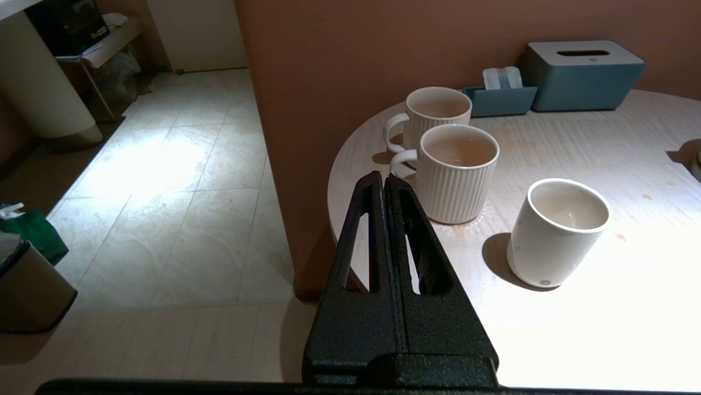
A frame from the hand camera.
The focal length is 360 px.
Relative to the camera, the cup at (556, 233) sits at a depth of 32.7 centimeters.
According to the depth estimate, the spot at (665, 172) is 53.5 centimeters from the camera.
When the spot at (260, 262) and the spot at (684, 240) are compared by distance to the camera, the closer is the spot at (684, 240).
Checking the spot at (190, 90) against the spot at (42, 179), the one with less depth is the spot at (42, 179).
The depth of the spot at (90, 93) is 200.0 centimeters.
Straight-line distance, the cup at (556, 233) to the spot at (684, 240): 25.2 centimeters.
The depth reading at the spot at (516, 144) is 59.8 centimeters.
